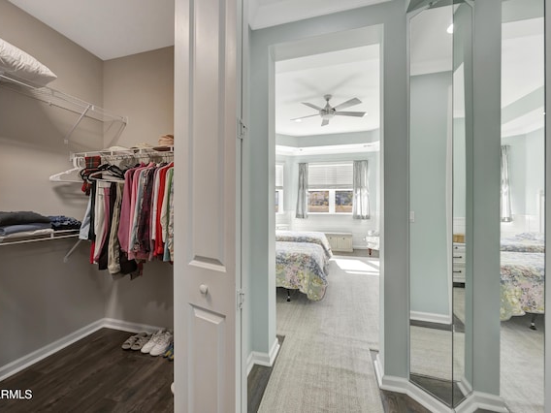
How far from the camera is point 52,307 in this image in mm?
1882

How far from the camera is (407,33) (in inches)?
64.3

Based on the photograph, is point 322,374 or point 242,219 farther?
point 322,374

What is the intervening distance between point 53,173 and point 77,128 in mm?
469

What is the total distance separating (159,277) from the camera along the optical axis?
85.7 inches

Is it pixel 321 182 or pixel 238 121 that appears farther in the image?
pixel 321 182

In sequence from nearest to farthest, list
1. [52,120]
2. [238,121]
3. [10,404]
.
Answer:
[238,121] → [10,404] → [52,120]

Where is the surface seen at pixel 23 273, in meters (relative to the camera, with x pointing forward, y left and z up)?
(1.70, 1.91, -0.51)

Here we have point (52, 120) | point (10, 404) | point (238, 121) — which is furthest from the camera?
point (52, 120)

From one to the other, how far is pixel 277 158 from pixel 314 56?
3920 millimetres

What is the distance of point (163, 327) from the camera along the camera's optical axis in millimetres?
2157

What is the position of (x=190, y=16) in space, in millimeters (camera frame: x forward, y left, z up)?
(965, 356, 792)

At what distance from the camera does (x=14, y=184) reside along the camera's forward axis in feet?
5.38

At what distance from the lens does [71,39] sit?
1994mm

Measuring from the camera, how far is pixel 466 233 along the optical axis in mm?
1330

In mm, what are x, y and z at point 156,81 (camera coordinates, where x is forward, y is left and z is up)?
(2163, 1122, 1173)

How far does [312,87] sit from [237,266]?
339 cm

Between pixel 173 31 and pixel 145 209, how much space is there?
5.07 feet

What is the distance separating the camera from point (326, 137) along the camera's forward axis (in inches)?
236

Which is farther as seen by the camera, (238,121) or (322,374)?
(322,374)

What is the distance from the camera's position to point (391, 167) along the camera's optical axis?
169 cm

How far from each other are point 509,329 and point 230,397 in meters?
1.15

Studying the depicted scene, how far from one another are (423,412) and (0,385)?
2798 millimetres
